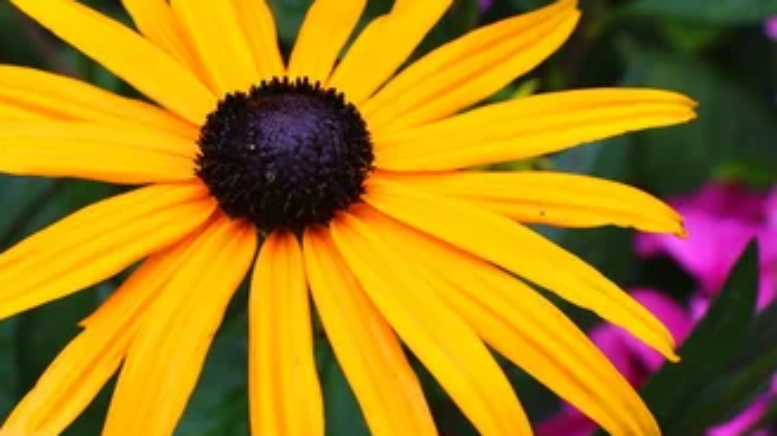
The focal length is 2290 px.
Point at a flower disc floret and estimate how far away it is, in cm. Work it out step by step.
Location: (285, 155)
Edges: (197, 159), (370, 152)
Apparent size = √((370 − 197)² + (159 − 152)²) = 173 px
Physical size ≈ 1.6 cm
Depth = focal length × physical size / apparent size = 2290 × 1.6 / 173 = 21.2 cm
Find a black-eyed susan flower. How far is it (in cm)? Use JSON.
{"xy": [299, 228], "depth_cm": 21.5}
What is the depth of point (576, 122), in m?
0.22
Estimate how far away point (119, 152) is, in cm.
21.6
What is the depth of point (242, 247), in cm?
21.4
